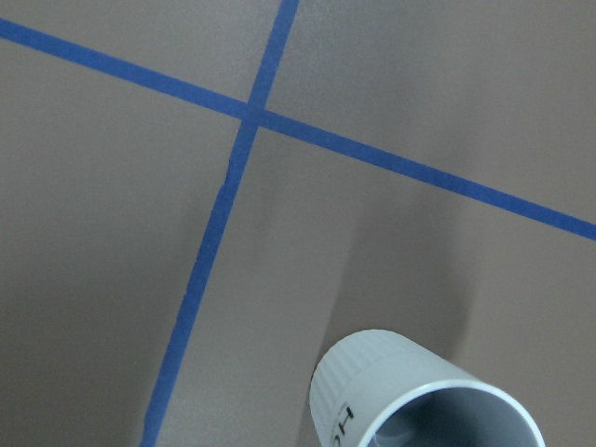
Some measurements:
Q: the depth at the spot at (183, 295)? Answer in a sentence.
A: From the viewpoint of this photo, the spot at (183, 295) is 24.0 cm away.
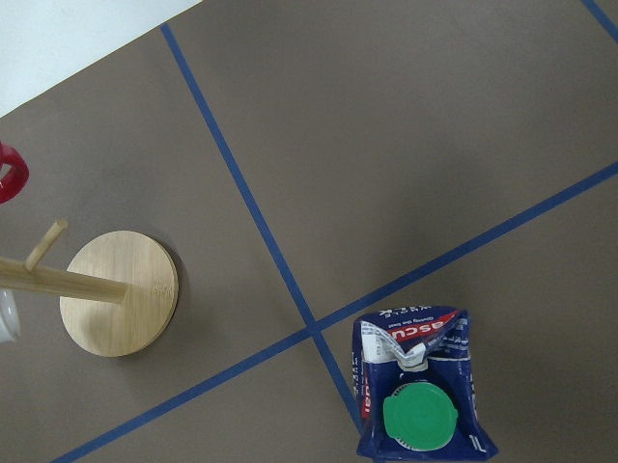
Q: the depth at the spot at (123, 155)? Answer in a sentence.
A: From the viewpoint of this photo, the spot at (123, 155) is 50.0 cm away.
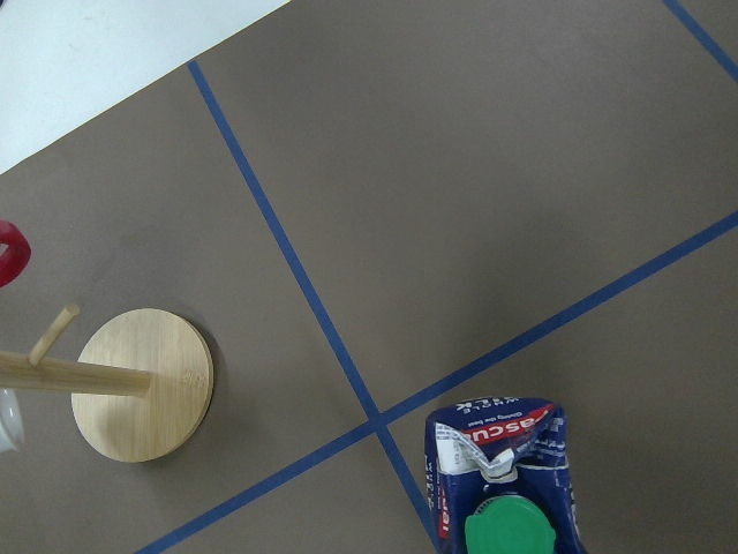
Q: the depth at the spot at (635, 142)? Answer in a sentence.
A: From the viewpoint of this photo, the spot at (635, 142) is 44.0 cm away.
